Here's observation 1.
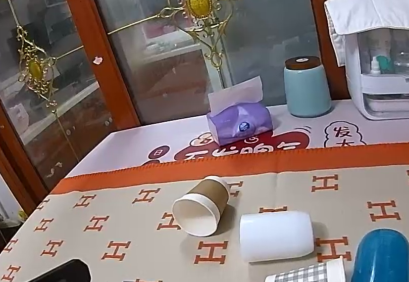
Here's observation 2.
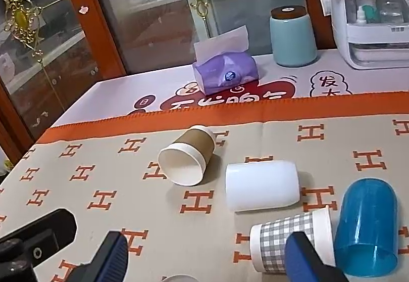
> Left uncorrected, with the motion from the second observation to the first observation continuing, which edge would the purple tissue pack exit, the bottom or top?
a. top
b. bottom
b
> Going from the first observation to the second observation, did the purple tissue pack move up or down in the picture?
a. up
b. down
a
